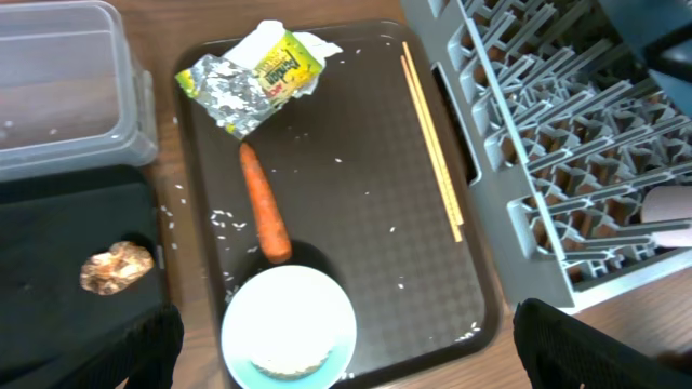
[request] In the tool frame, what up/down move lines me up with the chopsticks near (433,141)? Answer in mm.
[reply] down: 57
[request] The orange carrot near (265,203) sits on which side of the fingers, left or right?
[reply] left
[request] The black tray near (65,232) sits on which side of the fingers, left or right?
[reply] left
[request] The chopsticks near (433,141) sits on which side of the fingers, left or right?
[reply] right
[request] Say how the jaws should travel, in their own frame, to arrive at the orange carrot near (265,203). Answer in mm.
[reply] left: 86, then down: 96, then forward: 251
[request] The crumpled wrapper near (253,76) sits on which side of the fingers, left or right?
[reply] left
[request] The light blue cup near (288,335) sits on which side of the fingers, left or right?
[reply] left
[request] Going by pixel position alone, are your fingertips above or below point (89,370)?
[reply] above
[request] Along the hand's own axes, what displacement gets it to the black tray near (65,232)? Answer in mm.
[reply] left: 284, then down: 115, then forward: 225
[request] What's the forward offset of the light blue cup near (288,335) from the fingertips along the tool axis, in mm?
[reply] 182
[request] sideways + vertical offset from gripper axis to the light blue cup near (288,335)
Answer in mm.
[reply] left: 60, then down: 209
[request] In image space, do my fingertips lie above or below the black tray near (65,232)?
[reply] below
